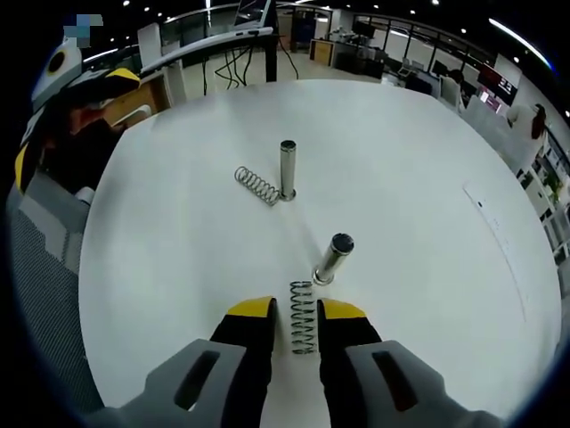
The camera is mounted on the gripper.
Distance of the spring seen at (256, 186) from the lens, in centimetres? 17.9 cm, roughly.
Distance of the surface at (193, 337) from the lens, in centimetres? 10.4 cm, roughly.
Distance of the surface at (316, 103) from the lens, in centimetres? 30.9 cm, roughly.
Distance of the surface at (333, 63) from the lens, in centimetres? 346.9 cm, roughly.
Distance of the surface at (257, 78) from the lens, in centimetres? 267.2 cm, roughly.
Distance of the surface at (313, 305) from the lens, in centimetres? 12.5 cm, roughly.
